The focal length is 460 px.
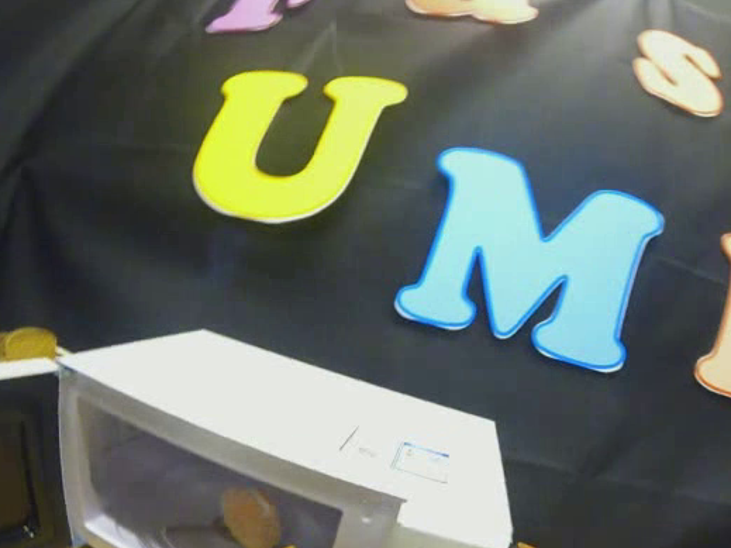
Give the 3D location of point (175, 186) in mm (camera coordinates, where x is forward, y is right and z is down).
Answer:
(677, -306, -173)

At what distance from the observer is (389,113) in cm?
65.8

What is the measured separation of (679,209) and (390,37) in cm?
56.1

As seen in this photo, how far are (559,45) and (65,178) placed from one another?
0.914 metres

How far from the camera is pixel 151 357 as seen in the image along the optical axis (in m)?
0.431

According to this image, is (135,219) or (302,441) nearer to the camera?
(302,441)

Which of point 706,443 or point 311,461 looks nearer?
point 311,461

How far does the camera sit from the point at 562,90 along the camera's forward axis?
63.7cm

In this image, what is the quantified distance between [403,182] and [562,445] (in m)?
0.492

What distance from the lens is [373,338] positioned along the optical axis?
626mm

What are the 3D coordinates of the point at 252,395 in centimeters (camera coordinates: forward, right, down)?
(40.4, -10.9, 12.6)

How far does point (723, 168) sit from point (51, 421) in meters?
1.003

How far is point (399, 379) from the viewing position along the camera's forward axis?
615mm

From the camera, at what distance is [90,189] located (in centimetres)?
69.1

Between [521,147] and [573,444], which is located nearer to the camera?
[573,444]

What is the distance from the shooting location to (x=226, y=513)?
43.4 cm

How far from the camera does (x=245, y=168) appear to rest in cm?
65.4

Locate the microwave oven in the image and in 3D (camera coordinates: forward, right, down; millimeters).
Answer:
[293,471], at (286, -54, 155)

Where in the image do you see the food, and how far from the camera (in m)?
(248, 519), 0.411 m
